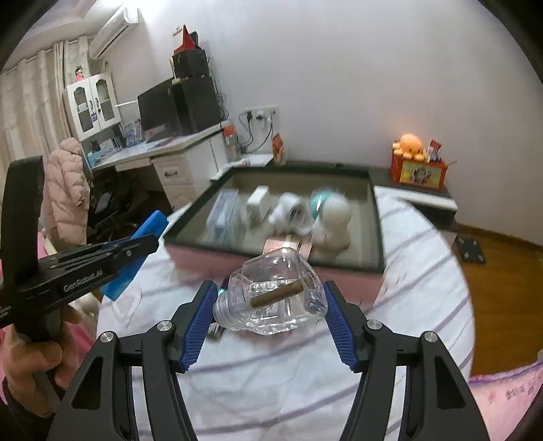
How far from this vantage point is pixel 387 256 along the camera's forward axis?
253 mm

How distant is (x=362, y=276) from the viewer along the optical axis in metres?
0.188

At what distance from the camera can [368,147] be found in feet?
3.732

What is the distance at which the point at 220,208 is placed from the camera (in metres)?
0.297

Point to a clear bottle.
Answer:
(275, 294)

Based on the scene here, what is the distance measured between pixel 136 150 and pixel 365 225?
5.684ft

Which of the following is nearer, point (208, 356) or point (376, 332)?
point (376, 332)

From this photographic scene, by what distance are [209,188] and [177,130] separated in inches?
49.31

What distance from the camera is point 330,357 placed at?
0.171 meters

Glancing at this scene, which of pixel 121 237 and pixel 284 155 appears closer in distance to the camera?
pixel 284 155

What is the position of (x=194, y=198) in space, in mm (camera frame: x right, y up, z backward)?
(-448, 209, -1226)

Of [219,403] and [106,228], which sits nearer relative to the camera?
[219,403]

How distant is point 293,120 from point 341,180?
1.057 metres

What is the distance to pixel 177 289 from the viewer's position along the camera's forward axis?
263 millimetres

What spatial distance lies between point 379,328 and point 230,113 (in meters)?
1.579

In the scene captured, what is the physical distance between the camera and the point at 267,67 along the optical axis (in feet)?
3.353

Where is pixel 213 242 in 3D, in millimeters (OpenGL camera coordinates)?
(-76, -14, -293)

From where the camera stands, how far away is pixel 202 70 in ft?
3.332
